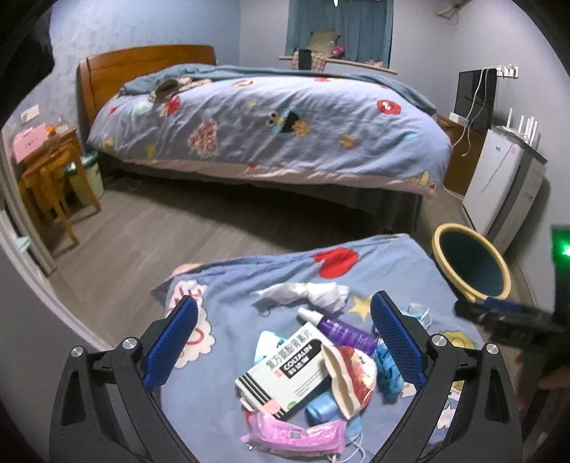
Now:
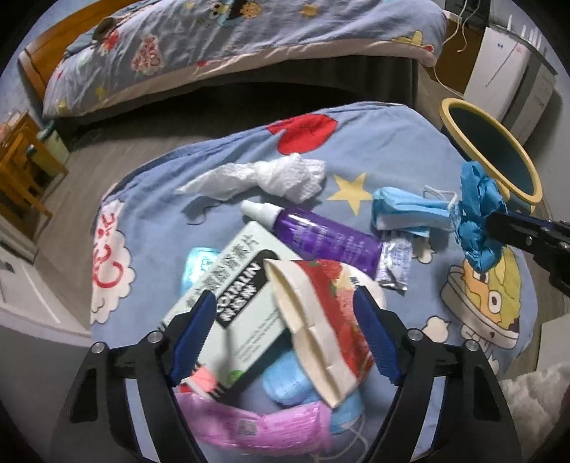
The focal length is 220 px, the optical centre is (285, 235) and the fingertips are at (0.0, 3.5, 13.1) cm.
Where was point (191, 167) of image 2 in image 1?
[260, 275]
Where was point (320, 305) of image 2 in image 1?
[345, 366]
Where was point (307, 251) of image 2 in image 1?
[335, 341]
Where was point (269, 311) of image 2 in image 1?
[315, 370]
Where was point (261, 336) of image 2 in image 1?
[310, 383]
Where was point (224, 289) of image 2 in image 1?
[291, 357]
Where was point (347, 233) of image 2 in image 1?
[358, 332]
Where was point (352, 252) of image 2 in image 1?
[360, 343]
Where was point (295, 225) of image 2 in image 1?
[331, 327]
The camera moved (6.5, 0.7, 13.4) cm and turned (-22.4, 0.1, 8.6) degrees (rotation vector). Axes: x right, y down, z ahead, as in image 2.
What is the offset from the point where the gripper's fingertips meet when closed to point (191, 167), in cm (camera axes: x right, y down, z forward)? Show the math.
Match in image 1: (260, 275)
Lens distortion: too large to triangulate
Depth ≈ 22.8 cm
Right of the camera ≈ -10.8 cm
Down from the camera ≈ -7.8 cm
Offset = (right, down, depth) - fingertips = (-10.8, -7.8, 22.8) - (0.0, 3.5, 13.1) = (-10.8, -11.3, 9.7) cm
Between the fingers? no
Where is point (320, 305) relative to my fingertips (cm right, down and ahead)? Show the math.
Match in image 1: (345, 366)
Lens distortion: too large to triangulate
Depth ≈ 12.0 cm
Right of the camera ≈ 2.0 cm
Down from the camera ≈ 4.0 cm
Offset = (right, down, depth) - fingertips = (2.0, 4.0, 12.0) - (0.0, 3.5, 13.1) = (2.0, 0.5, -1.1) cm
Between the fingers? maybe
